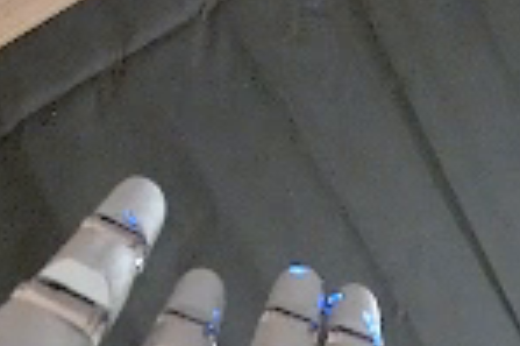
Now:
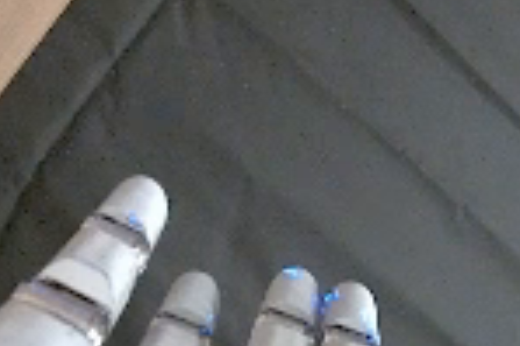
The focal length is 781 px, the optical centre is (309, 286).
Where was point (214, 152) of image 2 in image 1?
[190, 173]
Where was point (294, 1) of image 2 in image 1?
[309, 67]
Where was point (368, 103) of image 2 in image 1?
[347, 183]
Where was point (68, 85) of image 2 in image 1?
[75, 59]
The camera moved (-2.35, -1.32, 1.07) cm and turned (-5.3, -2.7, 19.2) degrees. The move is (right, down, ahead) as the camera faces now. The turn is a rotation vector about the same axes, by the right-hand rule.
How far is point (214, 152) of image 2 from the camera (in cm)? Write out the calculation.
Match in image 1: (190, 173)
Lens distortion: small, but non-square pixels can throw off triangulation
Depth by eye ≈ 61.3 cm
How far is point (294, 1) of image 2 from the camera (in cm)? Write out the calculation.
Match in image 1: (309, 67)
Lens distortion: small, but non-square pixels can throw off triangulation
Depth by eye ≈ 61.8 cm
